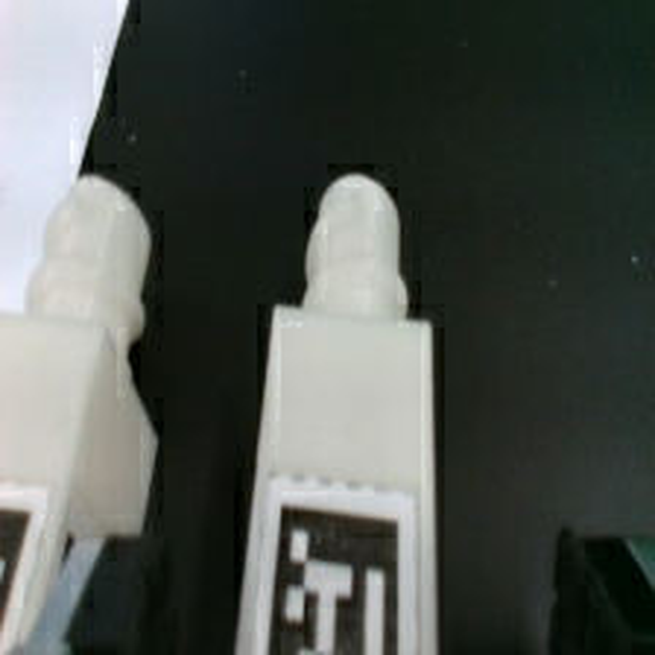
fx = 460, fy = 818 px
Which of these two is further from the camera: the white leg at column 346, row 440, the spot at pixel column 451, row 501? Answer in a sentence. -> Of the white leg at column 346, row 440 and the spot at pixel column 451, row 501, the camera is farther from the spot at pixel column 451, row 501.
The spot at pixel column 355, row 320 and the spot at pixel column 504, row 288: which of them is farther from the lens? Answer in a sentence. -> Looking at the spot at pixel column 355, row 320 and the spot at pixel column 504, row 288, the one further back is the spot at pixel column 504, row 288.
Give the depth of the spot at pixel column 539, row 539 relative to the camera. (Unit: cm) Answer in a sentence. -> The spot at pixel column 539, row 539 sits 10.4 cm from the camera.
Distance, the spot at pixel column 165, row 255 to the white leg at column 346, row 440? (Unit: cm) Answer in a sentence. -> Between the spot at pixel column 165, row 255 and the white leg at column 346, row 440, the distance is 7.4 cm.
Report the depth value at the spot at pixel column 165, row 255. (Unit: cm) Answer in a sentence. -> The spot at pixel column 165, row 255 is at a depth of 13.2 cm.
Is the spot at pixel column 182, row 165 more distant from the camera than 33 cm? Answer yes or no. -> No.
